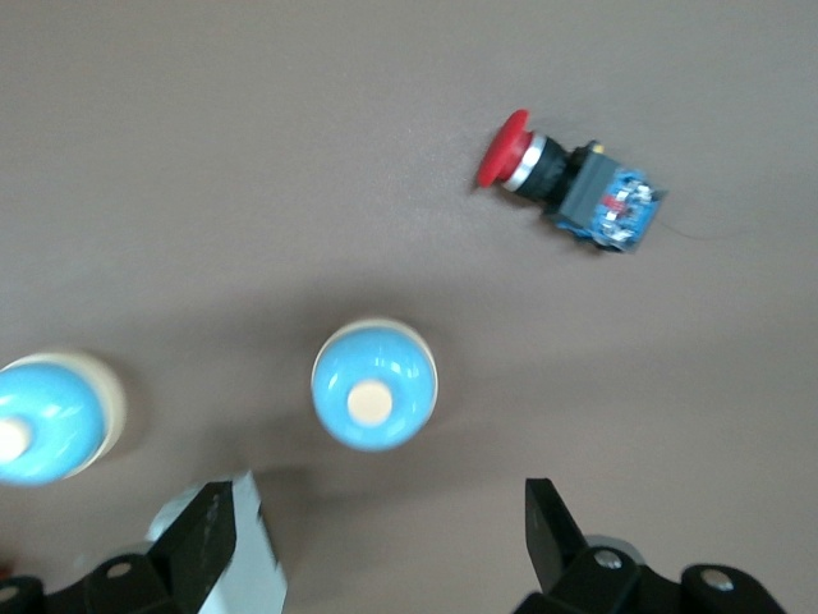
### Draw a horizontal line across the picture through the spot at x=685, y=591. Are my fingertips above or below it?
Above.

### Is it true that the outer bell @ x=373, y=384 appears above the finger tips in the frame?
Yes.

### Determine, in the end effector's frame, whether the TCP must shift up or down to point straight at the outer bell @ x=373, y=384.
Up.

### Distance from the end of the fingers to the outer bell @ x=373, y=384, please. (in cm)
Approximately 6.1 centimetres.

